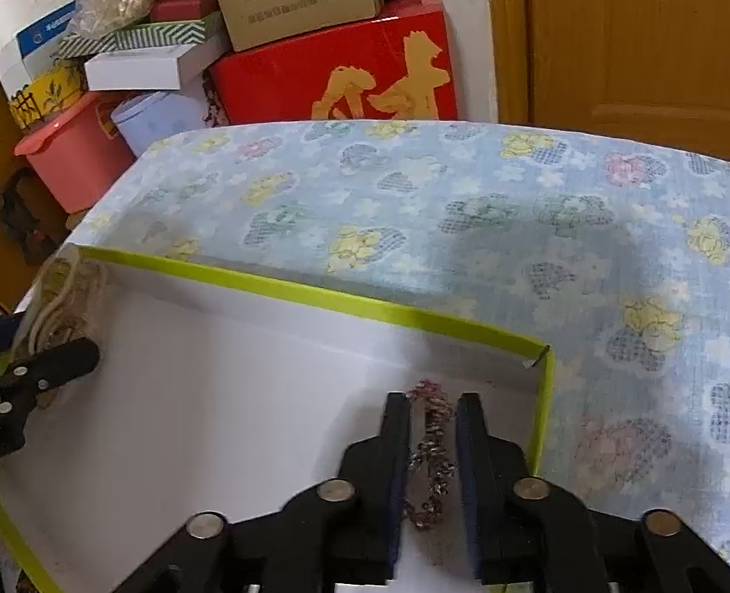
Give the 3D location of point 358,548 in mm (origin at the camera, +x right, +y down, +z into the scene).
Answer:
(-2, 42, 63)

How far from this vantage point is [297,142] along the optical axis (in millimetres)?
284

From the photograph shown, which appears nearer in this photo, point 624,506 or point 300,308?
point 624,506

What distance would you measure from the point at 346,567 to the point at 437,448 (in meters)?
0.064

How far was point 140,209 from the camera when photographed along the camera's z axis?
29.4cm

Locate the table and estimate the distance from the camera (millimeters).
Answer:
(710, 264), 142 millimeters

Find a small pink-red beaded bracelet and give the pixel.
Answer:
(430,445)

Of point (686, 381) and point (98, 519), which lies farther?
point (98, 519)

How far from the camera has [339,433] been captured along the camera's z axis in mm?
143

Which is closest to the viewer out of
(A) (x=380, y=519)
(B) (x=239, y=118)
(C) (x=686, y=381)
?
(A) (x=380, y=519)

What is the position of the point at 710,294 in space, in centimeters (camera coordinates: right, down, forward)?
(14.2, -0.1, 13.4)

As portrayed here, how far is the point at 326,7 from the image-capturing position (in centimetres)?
54.4

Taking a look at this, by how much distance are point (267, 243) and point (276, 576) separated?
0.186 metres

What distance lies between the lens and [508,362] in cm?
12.1

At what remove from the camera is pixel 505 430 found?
12.6cm

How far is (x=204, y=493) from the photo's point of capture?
141 mm

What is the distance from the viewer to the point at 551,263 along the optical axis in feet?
0.547

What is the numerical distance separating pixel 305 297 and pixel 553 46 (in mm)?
763

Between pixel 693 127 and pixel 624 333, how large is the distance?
0.922m
